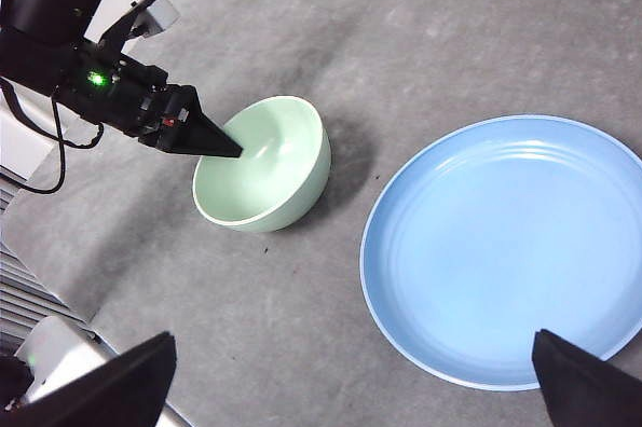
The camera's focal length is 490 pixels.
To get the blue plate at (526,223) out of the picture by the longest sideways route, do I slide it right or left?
left
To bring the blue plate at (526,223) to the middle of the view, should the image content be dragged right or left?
left
